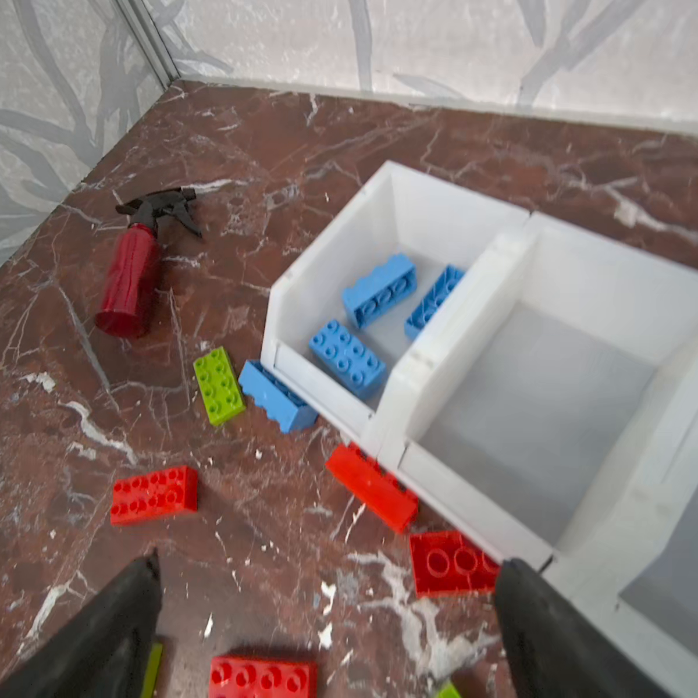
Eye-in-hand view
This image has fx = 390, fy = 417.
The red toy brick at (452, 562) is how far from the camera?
It's 23.7 cm away.
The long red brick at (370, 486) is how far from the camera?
It's 25.5 cm away.
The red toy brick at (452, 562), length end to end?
I'd put the red toy brick at (452, 562) at 4.6 cm.
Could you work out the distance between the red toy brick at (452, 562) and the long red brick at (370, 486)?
About 6.2 cm.
